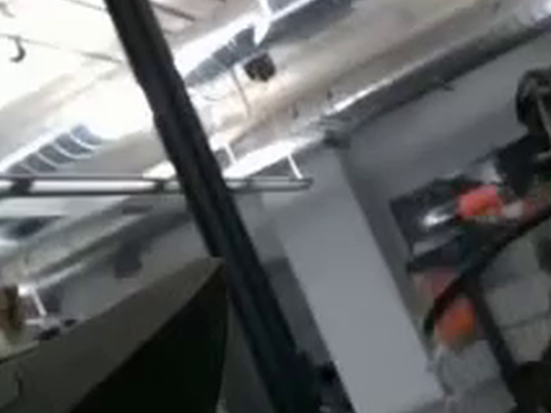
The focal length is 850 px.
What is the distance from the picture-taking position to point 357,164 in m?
4.37

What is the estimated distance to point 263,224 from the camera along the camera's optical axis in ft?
14.67

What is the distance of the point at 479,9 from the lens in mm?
4210

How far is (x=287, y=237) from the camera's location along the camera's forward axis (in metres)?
4.42

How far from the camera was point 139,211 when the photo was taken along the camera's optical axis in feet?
15.09

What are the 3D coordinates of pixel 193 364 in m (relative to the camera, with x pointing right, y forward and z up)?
(-0.008, 0.094, -0.017)

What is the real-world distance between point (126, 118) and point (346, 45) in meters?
1.18

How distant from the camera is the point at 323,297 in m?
4.32

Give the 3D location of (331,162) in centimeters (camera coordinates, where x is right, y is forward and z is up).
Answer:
(30.1, 441.0, 23.3)

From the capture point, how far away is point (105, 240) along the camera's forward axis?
15.146 ft

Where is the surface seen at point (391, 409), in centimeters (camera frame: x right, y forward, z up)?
(57.0, 412.5, -98.0)

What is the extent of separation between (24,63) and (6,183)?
842 mm

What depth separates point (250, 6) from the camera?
3936 mm

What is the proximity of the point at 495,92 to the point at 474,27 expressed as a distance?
353 mm

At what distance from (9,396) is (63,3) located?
364.1cm

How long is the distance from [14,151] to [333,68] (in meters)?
1.65

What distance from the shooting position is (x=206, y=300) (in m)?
0.10

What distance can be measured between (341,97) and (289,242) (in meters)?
0.80
